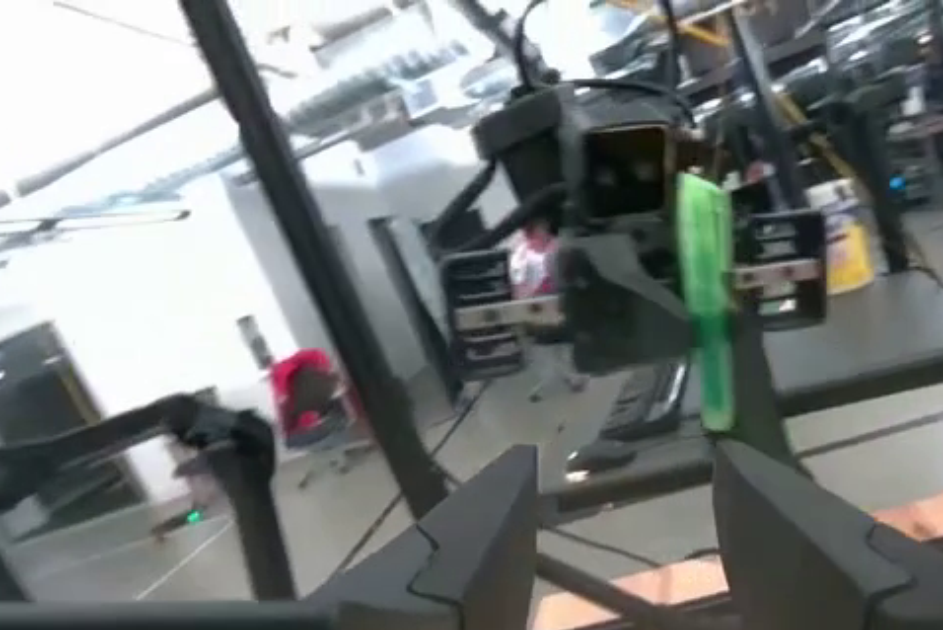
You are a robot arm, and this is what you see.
how far do the fingers have to go forward to get to the translucent green plastic marker at 713,297
[inches]

5.0

Does reaching the translucent green plastic marker at 713,297 mean moving the hand left or right?

right

